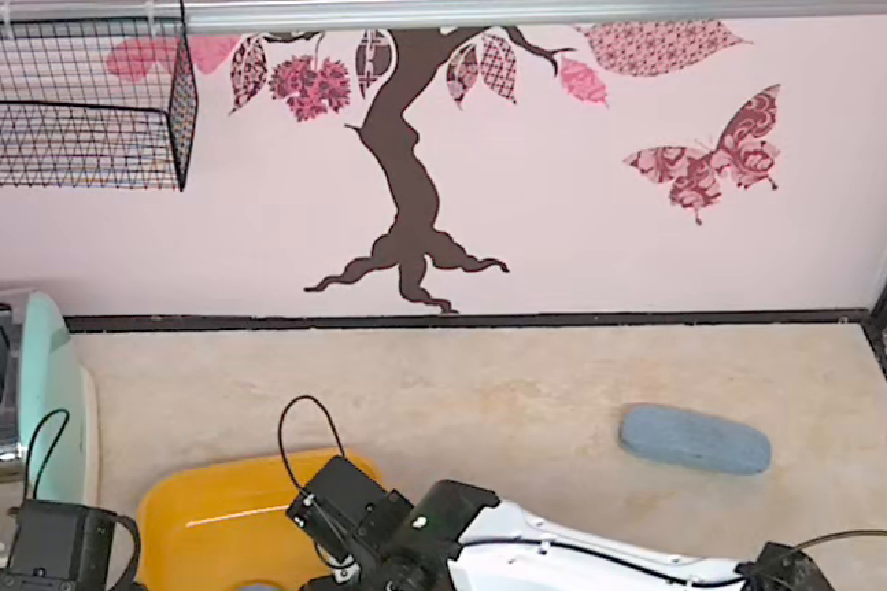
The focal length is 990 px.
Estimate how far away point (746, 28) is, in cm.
100.6
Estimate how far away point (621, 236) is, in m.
1.21
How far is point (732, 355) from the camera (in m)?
1.21
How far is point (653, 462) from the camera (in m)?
1.09
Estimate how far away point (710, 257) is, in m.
1.23
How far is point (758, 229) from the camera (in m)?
1.19
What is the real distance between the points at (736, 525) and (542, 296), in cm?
37.9
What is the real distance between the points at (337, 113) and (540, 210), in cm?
27.5
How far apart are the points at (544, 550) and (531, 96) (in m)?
0.63
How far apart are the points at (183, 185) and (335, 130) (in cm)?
25.7
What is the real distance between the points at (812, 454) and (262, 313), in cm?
67.5
